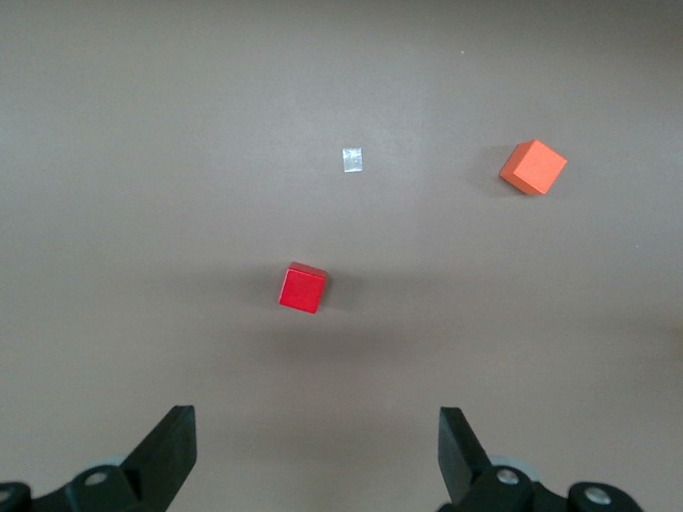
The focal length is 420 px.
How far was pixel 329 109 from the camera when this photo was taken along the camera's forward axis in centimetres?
53.6

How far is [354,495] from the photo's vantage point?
0.619 meters

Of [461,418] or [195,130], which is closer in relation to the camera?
[461,418]

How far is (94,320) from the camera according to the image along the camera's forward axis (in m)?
0.571

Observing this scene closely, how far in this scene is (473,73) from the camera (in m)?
0.533

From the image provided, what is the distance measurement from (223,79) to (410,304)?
387 mm

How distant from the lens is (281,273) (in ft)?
1.861

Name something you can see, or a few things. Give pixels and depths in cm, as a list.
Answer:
- red cube (302, 288): 51.6 cm

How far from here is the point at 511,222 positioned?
1.845 ft

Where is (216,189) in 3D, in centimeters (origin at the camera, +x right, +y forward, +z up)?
(-17.1, 54.8, 9.5)

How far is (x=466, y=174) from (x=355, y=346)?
11.03 inches

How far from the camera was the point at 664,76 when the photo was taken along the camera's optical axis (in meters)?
0.538

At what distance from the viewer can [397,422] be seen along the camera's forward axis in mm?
603

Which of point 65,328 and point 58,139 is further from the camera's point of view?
point 65,328

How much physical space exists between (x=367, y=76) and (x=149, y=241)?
36.2 cm

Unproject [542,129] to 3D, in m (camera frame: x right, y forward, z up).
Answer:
(0.262, 0.545, 0.174)

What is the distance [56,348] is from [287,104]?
46.7 cm

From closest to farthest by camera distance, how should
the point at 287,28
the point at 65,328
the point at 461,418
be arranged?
the point at 461,418, the point at 287,28, the point at 65,328
